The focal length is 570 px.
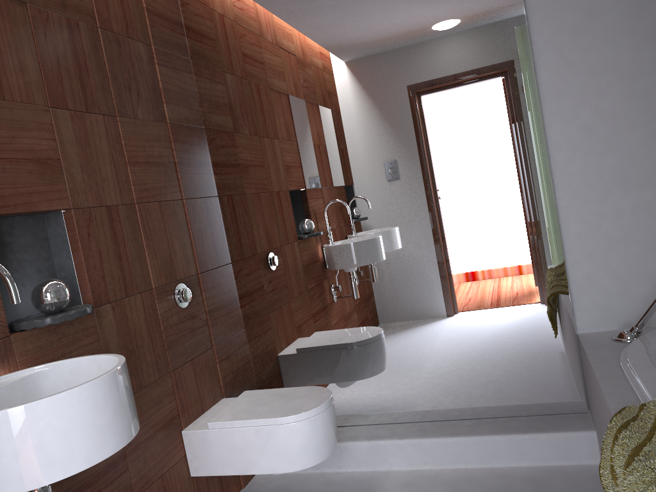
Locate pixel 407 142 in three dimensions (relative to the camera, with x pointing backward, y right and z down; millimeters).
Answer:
(-2355, 328, -429)

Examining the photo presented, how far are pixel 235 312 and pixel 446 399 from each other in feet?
3.34

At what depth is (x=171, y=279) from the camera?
2.20 m

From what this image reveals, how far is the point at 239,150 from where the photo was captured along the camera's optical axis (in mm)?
2585

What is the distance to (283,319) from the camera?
262 cm

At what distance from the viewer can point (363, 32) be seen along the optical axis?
7.72ft

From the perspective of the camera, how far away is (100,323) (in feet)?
5.94

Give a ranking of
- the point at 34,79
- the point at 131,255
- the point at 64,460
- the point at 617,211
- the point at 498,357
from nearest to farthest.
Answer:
1. the point at 64,460
2. the point at 34,79
3. the point at 131,255
4. the point at 617,211
5. the point at 498,357

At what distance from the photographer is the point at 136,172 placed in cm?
210

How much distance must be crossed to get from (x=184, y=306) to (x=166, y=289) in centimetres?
12

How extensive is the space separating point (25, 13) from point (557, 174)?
6.31ft

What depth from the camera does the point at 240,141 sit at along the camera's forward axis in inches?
101

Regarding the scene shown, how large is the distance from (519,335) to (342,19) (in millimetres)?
1496

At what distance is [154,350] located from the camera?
6.71 ft

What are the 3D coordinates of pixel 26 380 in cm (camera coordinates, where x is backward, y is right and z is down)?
(-142, -75, 34)

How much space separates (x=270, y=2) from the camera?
2456mm

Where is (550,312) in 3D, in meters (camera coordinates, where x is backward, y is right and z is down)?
(-2.27, 0.89, 0.26)

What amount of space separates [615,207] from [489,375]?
0.83 m

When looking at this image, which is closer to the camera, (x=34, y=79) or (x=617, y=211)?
(x=34, y=79)

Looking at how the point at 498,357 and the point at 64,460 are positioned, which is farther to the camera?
the point at 498,357

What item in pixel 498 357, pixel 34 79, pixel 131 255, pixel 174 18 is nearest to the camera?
pixel 34 79

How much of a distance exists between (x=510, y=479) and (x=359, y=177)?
1.33m

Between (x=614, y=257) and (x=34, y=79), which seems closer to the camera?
(x=34, y=79)
